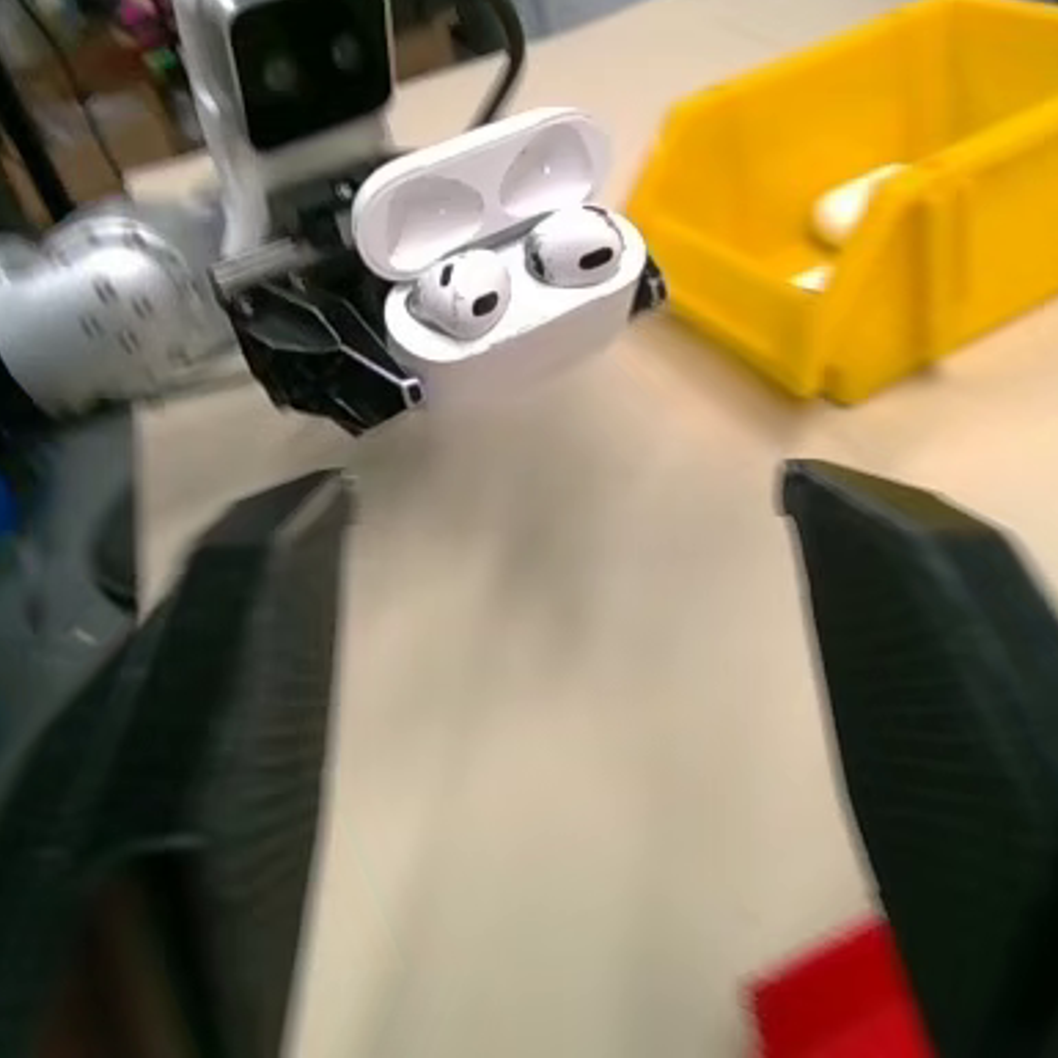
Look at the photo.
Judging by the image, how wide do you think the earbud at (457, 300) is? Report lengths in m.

My estimate is 0.016 m.

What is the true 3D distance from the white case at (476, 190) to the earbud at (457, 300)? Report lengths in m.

They're about 0.022 m apart.

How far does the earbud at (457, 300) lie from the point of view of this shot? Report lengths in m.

0.206 m or so.

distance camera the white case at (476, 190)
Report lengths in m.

Its depth is about 0.208 m.

